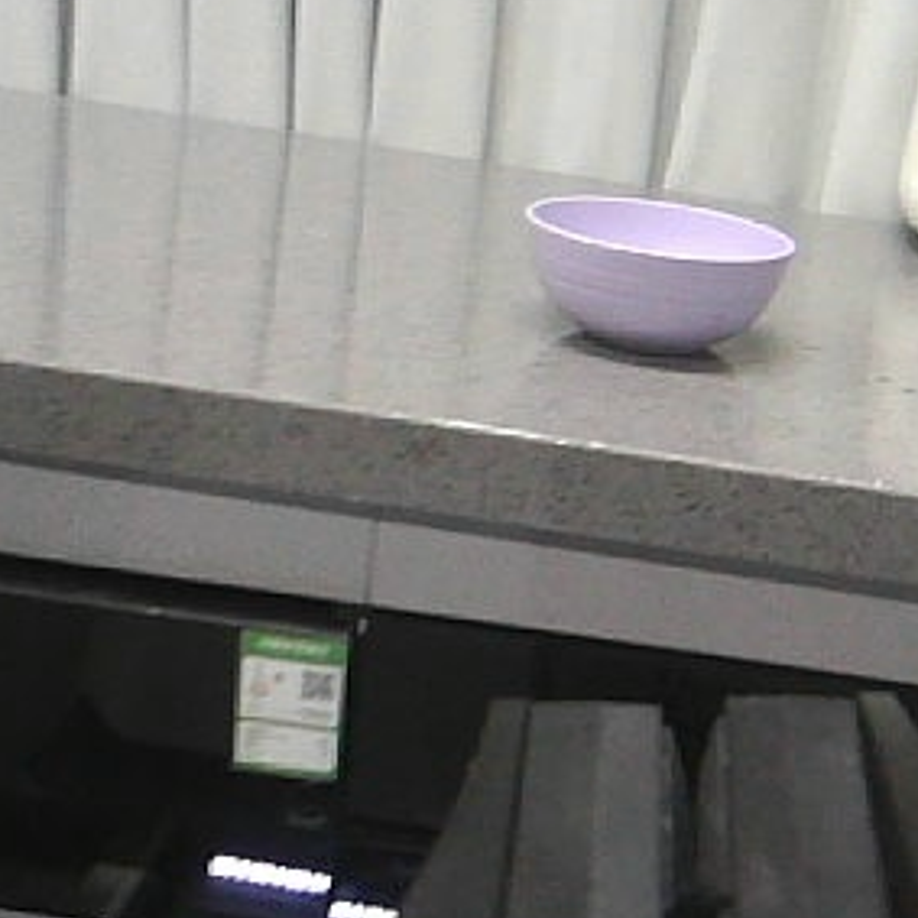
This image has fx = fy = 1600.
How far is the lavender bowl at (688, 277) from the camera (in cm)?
76.7
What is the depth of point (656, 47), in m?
1.245
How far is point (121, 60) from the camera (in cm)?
126.5
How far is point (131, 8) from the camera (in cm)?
125.2
